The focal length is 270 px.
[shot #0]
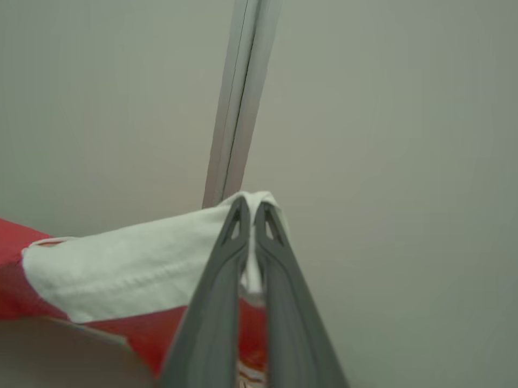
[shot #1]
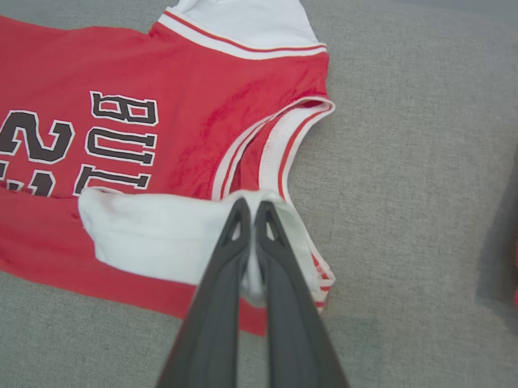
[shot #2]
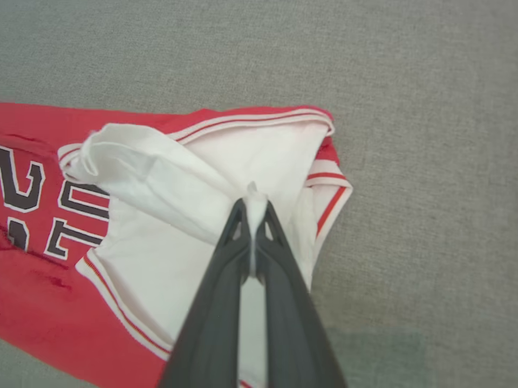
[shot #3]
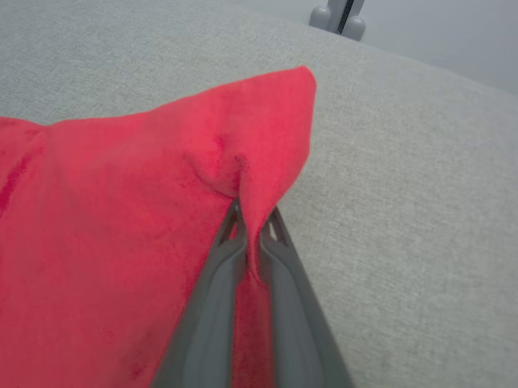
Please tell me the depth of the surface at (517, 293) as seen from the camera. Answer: That's 0.166m.
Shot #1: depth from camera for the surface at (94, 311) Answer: 0.183m, roughly.
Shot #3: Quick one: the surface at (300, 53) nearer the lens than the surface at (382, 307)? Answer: Nope.
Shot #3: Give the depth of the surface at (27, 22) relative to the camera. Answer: Around 0.250m.
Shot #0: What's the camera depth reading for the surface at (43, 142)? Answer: Depth: 0.545m.
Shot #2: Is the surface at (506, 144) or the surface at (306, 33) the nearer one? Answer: That's the surface at (506, 144).
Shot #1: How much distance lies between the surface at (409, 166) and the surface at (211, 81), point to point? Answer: Just about 0.168m.
